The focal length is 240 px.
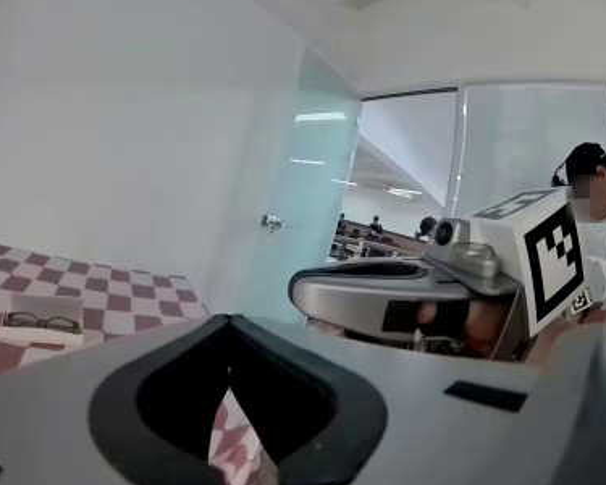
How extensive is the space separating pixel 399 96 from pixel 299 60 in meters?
0.988

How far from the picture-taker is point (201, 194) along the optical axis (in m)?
1.407

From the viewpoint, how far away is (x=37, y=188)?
0.723 m

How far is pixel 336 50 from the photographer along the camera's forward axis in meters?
2.037

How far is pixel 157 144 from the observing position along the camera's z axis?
3.670ft

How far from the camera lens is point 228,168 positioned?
1488mm

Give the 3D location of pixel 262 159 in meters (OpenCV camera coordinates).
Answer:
(-0.269, -0.587, 1.649)

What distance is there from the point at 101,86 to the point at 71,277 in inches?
40.56

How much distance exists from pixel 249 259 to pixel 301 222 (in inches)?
20.56

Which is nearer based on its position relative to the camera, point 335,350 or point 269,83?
point 335,350

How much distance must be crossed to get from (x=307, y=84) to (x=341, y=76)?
478 mm

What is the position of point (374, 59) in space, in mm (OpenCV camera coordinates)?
(816, -1734, 2061)

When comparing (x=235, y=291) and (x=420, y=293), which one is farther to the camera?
(x=235, y=291)

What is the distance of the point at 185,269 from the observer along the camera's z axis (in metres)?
1.473

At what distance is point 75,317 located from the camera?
1.182ft

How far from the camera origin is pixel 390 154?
10.222 feet

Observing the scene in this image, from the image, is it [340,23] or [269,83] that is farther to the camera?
[340,23]
